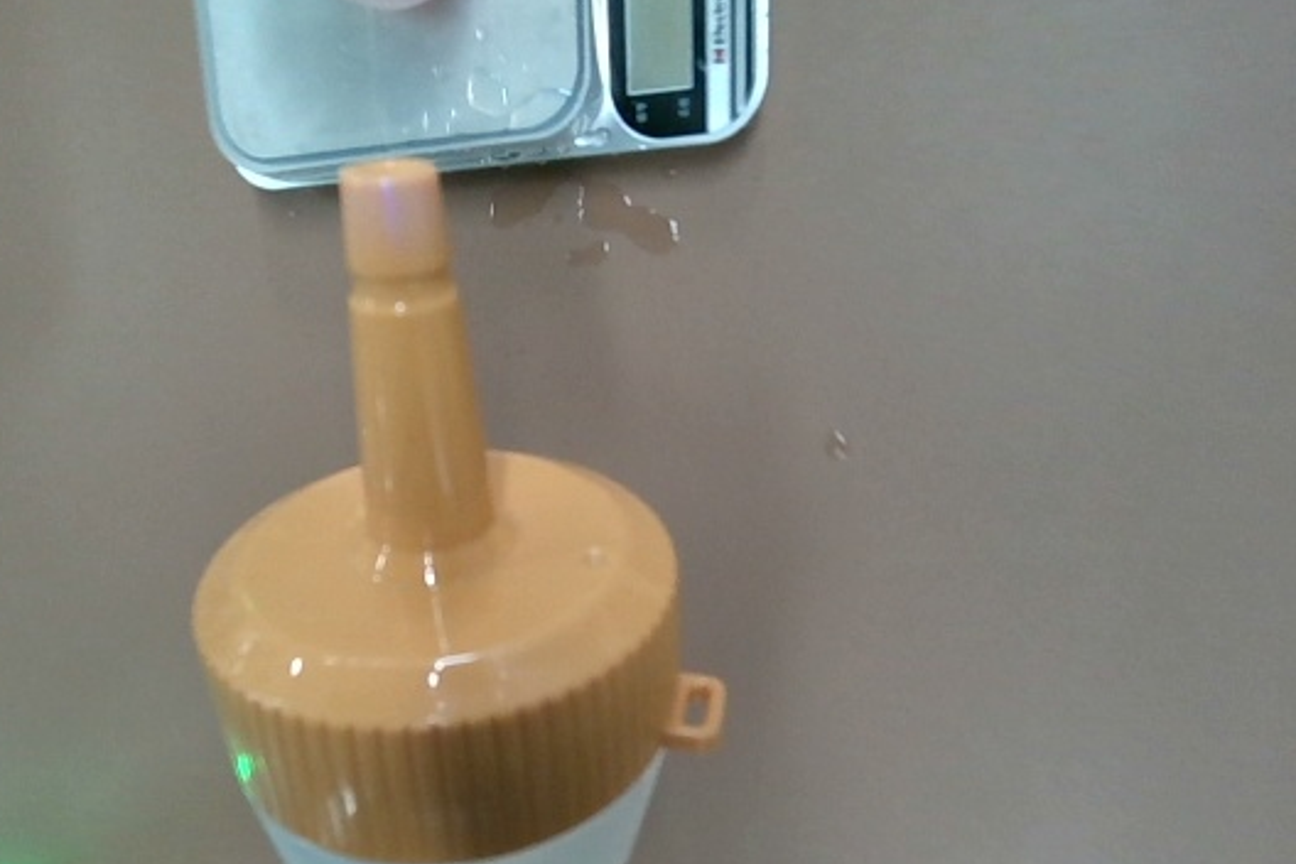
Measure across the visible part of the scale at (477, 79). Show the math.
True span ≈ 20.1 cm
Edge pixels: (204, 81), (767, 81)
Span in the image = 767 − 204 = 563 px
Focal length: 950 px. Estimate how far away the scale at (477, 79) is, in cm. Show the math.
Depth = focal length × true span / span in the image = 950 × 20.1 / 563 = 33.9 cm
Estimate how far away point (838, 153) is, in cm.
32.1
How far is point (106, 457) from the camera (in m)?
0.447
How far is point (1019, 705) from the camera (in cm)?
34.8
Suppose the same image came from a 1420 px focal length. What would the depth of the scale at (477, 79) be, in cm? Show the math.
Depth = focal length × true span / span in the image = 1420 × 20.1 / 563 = 50.7 cm
